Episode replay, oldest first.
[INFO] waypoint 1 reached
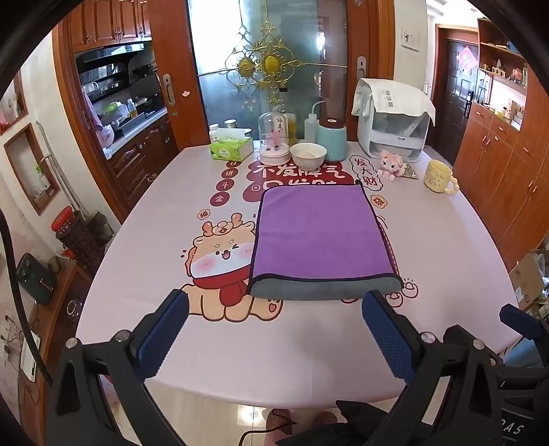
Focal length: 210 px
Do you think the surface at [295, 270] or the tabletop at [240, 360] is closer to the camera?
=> tabletop at [240, 360]
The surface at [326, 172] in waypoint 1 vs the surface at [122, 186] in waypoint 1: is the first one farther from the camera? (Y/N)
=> N.
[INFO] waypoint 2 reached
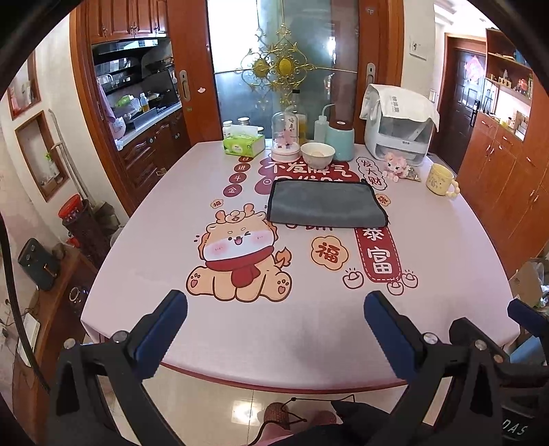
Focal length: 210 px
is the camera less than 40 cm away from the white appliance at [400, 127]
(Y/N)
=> N.
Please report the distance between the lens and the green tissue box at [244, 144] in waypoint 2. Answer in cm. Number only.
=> 71.8
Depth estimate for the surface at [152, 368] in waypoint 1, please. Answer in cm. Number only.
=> 6.4
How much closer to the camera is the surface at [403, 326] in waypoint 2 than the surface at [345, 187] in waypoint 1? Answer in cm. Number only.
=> 49.7
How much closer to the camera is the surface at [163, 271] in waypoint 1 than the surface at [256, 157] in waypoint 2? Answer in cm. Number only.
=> 33.3
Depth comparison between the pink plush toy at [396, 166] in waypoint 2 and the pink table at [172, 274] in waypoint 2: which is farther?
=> pink plush toy
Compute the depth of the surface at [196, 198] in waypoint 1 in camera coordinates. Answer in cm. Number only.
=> 59.2
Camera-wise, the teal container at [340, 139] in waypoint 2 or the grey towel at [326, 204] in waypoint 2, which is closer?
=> grey towel
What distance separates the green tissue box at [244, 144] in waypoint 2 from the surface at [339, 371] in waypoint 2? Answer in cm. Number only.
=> 73.3
